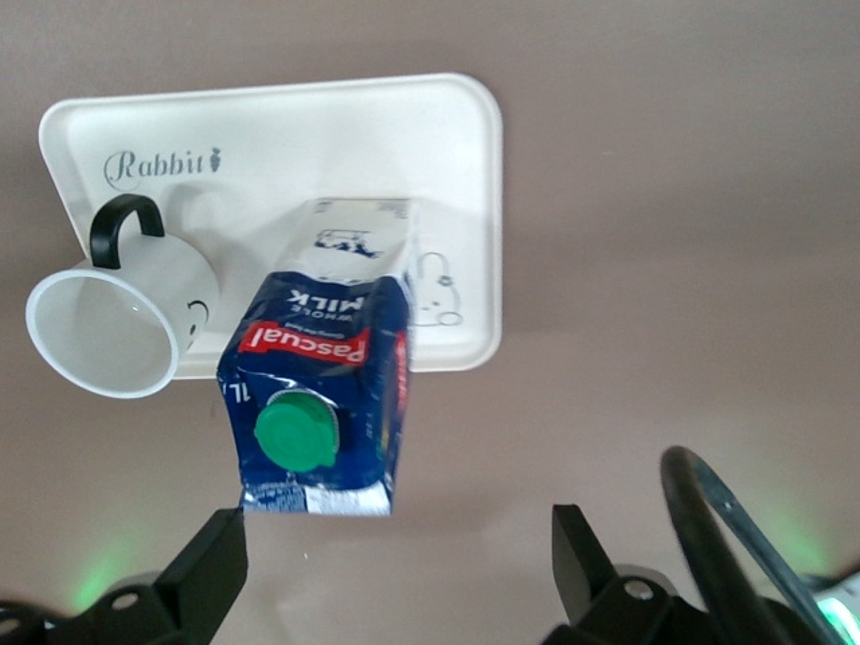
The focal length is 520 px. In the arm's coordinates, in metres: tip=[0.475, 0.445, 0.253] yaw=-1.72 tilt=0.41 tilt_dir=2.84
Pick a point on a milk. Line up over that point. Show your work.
Milk: pixel (325, 390)
Where the gripper would land: (436, 237)
Gap right in the picture: about -0.033 m
Gap up in the picture: about 0.011 m (as if seen from straight overhead; perspective puts the point's pixel below the landing spot)
Picture right, in the arm's axes = (cos(yaw), sin(yaw)) = (cos(-1.72), sin(-1.72)) = (-0.149, -0.989)
Picture up, in the arm's axes = (-sin(yaw), cos(yaw)) = (0.989, -0.149)
Move = gap right * picture right + gap up * picture up = -0.033 * (-0.149, -0.989) + 0.011 * (0.989, -0.149) = (0.016, 0.031) m
New position = tip + move = (0.475, 0.445) + (0.016, 0.031) = (0.491, 0.476) m
Distance to move = sqrt(0.016^2 + 0.031^2) = 0.035 m
Lined up to begin with (within 0.02 m)? 0.035 >= 0.02, so no
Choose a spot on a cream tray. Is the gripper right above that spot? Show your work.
Cream tray: pixel (269, 128)
Where the gripper would land: (436, 237)
Gap right in the picture: about -0.112 m
Gap up in the picture: about 0.076 m
Picture right, in the arm's axes = (cos(yaw), sin(yaw)) = (cos(-1.72), sin(-1.72)) = (-0.149, -0.989)
Picture up, in the arm's axes = (-sin(yaw), cos(yaw)) = (0.989, -0.149)
Move = gap right * picture right + gap up * picture up = -0.112 * (-0.149, -0.989) + 0.076 * (0.989, -0.149) = (0.092, 0.099) m
New position = tip + move = (0.475, 0.445) + (0.092, 0.099) = (0.567, 0.544) m
Distance to move = sqrt(0.092^2 + 0.099^2) = 0.135 m
Lined up (within 0.02 m)? 0.135 >= 0.02, so no
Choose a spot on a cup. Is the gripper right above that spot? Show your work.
Cup: pixel (124, 321)
Where the gripper would land: (436, 237)
Gap right in the picture: about -0.232 m
Gap up in the picture: about -0.056 m
Picture right, in the arm's axes = (cos(yaw), sin(yaw)) = (cos(-1.72), sin(-1.72)) = (-0.149, -0.989)
Picture up, in the arm's axes = (-sin(yaw), cos(yaw)) = (0.989, -0.149)
Move = gap right * picture right + gap up * picture up = -0.232 * (-0.149, -0.989) + (-0.056) * (0.989, -0.149) = (-0.021, 0.238) m
New position = tip + move = (0.475, 0.445) + (-0.021, 0.238) = (0.454, 0.683) m
Distance to move = sqrt((-0.021)^2 + 0.238^2) = 0.239 m
Lined up (within 0.02 m)? 0.239 >= 0.02, so no
